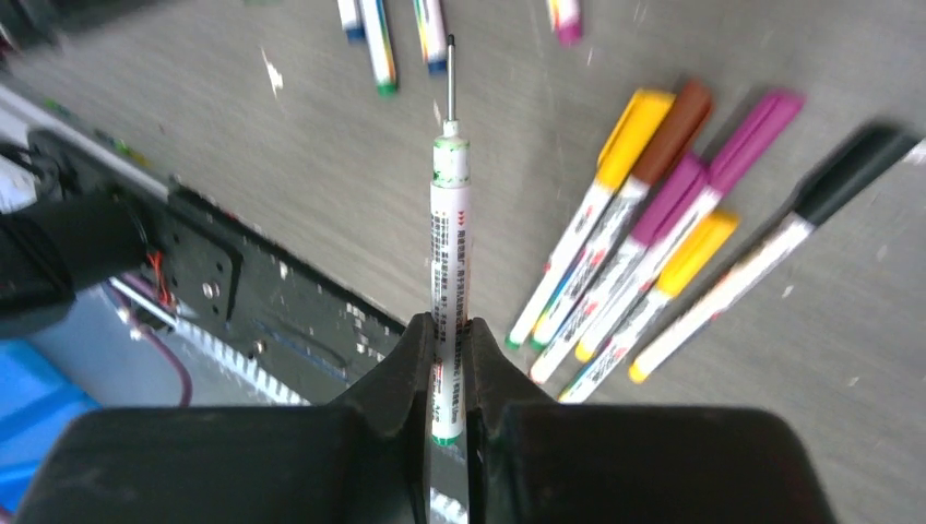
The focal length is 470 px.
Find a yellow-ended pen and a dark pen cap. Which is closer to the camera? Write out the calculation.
Yellow-ended pen: pixel (719, 224), depth ~ 18.7 cm
Dark pen cap: pixel (882, 142), depth ~ 15.8 cm
Depths: 15.8 < 18.7
Closer to the camera: dark pen cap
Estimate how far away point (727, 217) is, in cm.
18.7
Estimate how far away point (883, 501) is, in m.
0.22
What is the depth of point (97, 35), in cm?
29.4
